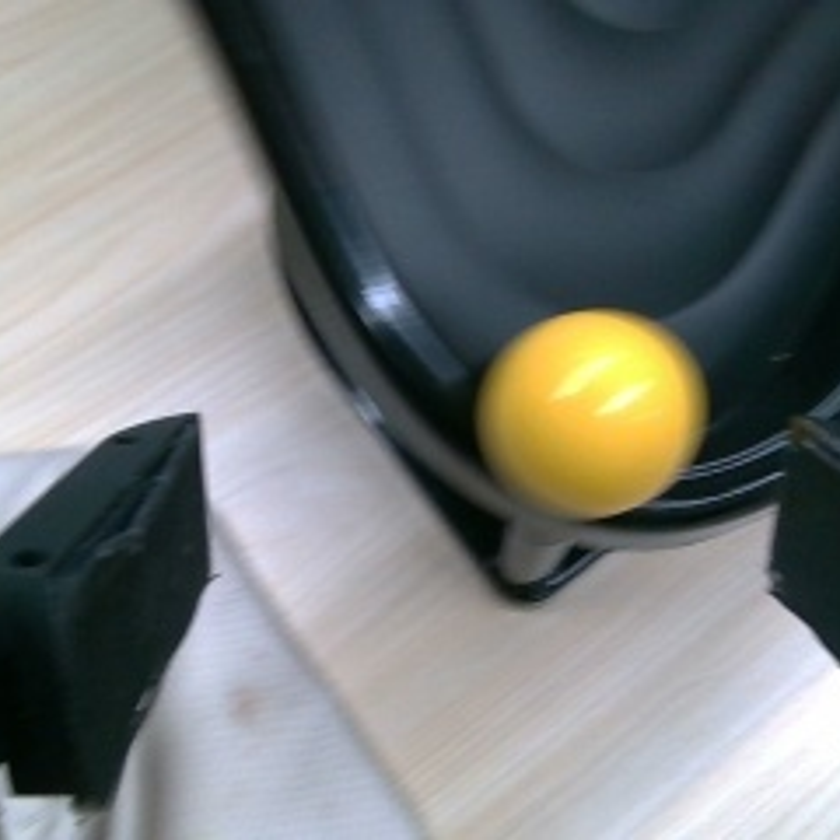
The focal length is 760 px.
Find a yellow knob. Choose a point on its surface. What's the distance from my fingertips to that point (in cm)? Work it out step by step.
Where the fingertips would meet: at (486, 470), depth ≈ 11.4 cm
Yellow knob: at (593, 414), depth ≈ 12.0 cm
Ahead = object depth - fingertip depth = 12.0 - 11.4 = 0.6 cm
Right of the fingertips ≈ 1.7 cm
Down from the fingertips ≈ -0.8 cm
Straight-line distance = √(ahead² + right² + down²) = √(0.6² + 1.7² + (-0.8)²) = 2.0 cm
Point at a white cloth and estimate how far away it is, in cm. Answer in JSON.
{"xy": [260, 719], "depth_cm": 22.9}
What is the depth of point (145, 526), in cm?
7.5
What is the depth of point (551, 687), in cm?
23.1
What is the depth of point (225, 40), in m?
0.144
